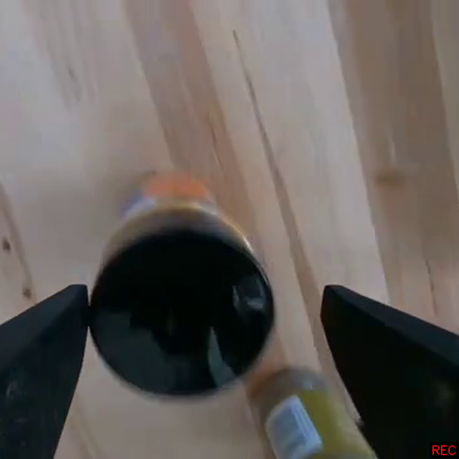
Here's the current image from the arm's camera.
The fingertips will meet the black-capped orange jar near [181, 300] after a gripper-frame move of 0.7cm to the left, 0.4cm up and 0.7cm back.
